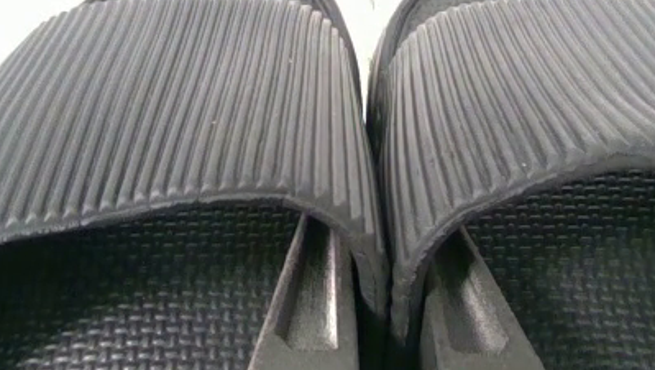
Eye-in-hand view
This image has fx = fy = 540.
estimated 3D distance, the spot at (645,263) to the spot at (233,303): 0.096 meters
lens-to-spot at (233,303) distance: 0.114 meters
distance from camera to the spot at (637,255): 0.126 meters
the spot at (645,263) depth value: 0.124 meters
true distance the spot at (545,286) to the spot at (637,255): 0.025 meters
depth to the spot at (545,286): 0.122 meters
